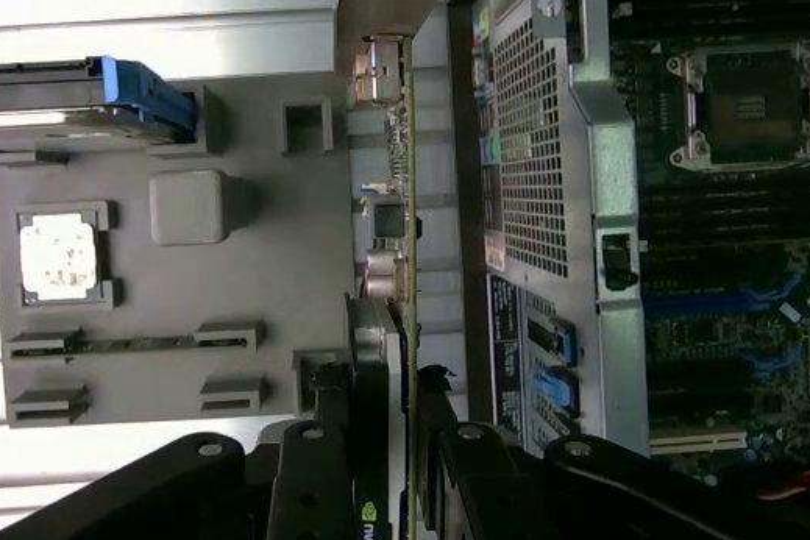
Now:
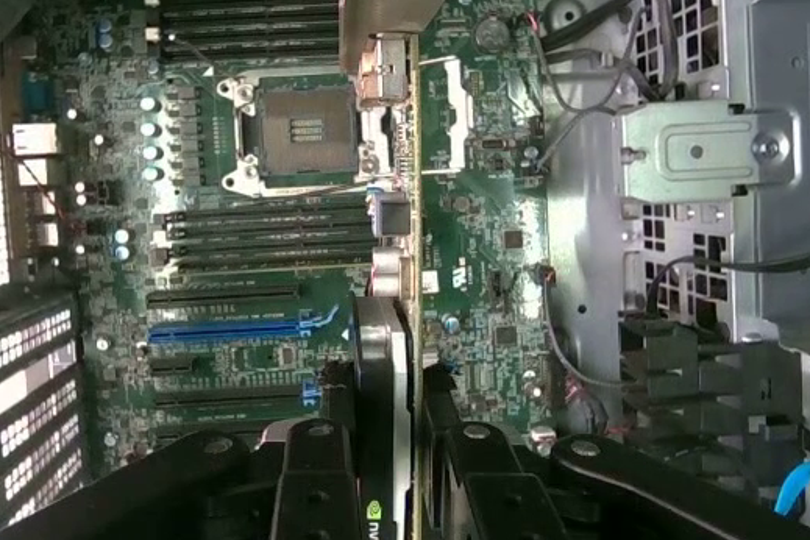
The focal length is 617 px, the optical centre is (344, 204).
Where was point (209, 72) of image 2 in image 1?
[657, 49]
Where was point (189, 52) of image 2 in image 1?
[639, 28]
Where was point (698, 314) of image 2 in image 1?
out of view
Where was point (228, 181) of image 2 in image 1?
[676, 157]
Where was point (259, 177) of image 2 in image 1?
[708, 152]
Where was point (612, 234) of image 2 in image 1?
out of view
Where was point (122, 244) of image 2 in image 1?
hidden
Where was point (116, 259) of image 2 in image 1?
hidden
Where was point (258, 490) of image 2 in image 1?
on the gripper
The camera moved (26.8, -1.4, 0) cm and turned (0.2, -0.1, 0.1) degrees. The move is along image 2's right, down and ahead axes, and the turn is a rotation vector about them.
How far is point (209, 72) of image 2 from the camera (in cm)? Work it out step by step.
Same point in image 1: (657, 49)
Lens distortion: small
With the camera's turn undone = (657, 49) rotated by (-0.2, 0.1, -0.1) degrees = (658, 51)
Parallax in x = 658 - 209 = 449 px
Pixels from centre = 658 - 344 = 314 px
Depth = (focal length * move right - pixels from centre * move ahead) / parallax = (617 * 26.8 - 314 * 0) / 449 = (16535.6 - 0) / 449 = 16535.6 / 449 = 36.8 cm
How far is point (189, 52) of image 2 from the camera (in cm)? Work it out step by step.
Same point in image 1: (639, 28)
Lens distortion: small
With the camera's turn undone = (639, 28) rotated by (-0.2, 0.1, -0.1) degrees = (640, 30)
Parallax in x = 640 - 189 = 451 px
Pixels from centre = 640 - 344 = 296 px
Depth = (focal length * move right - pixels from centre * move ahead) / parallax = (617 * 26.8 - 296 * 0) / 451 = (16535.6 - 0) / 451 = 16535.6 / 451 = 36.7 cm
